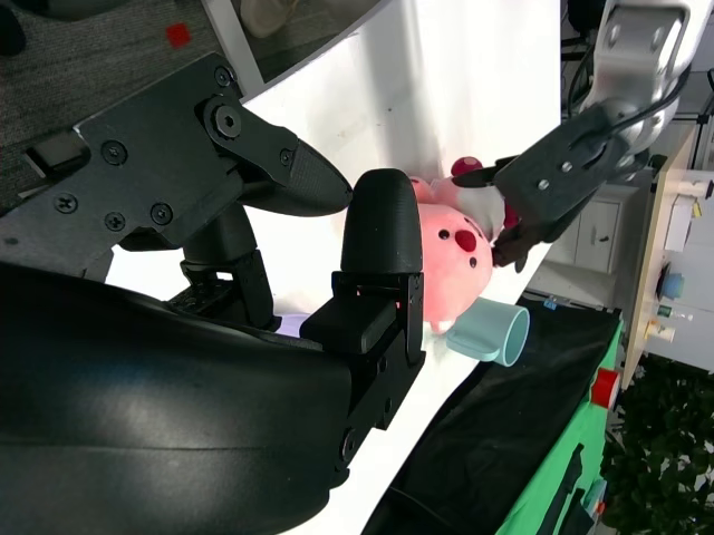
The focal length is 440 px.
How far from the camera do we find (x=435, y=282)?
0.404m

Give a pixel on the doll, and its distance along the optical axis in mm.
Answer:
(452, 251), 404 mm

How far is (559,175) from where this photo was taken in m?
0.300

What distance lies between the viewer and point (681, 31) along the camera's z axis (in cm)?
27.0
